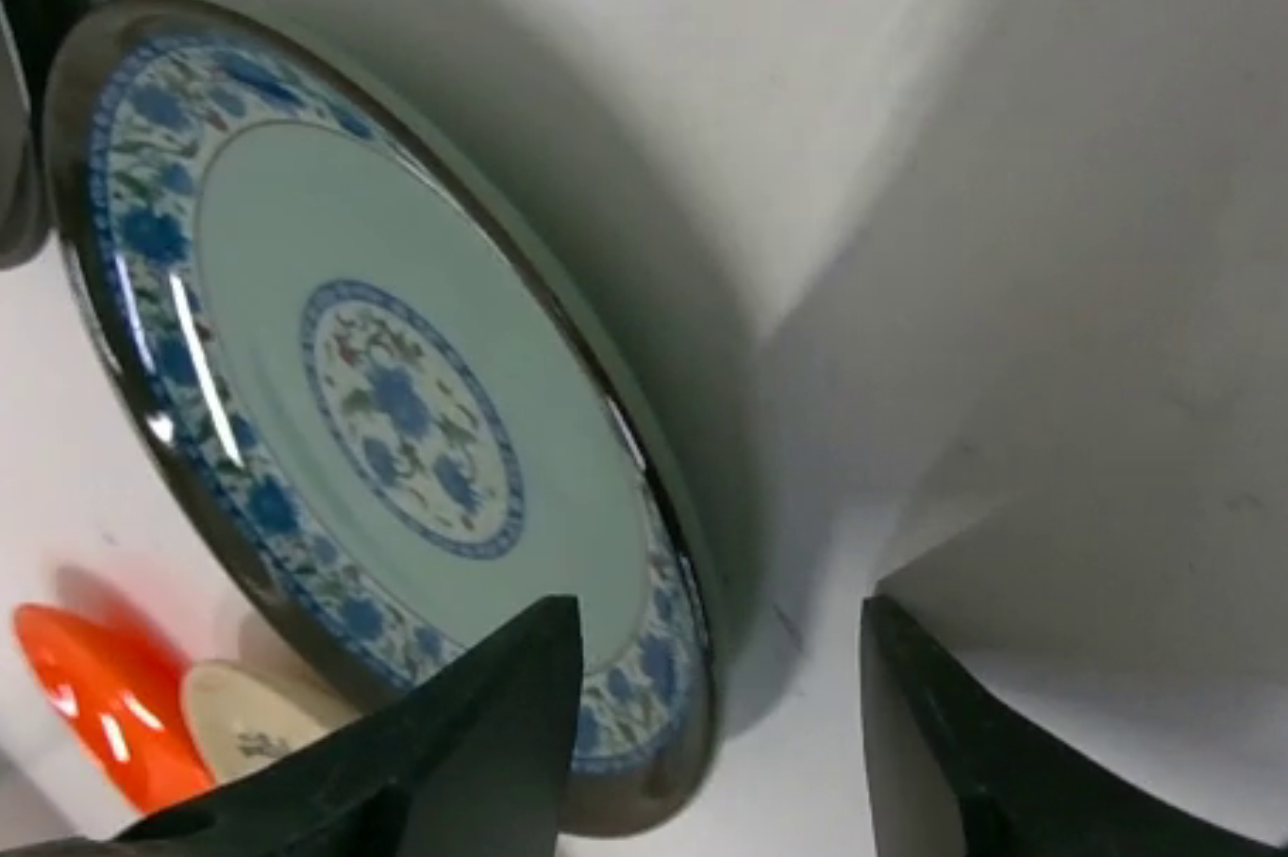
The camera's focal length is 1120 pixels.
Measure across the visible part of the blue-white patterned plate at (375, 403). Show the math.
Actual size: about 14.4 cm
Edges: (110, 4), (664, 818)
Size in the image = sqrt((664 - 110)^2 + (818 - 4)^2) = 985 px
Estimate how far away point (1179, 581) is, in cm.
11.2
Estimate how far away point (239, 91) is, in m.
0.152
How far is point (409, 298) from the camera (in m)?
0.168
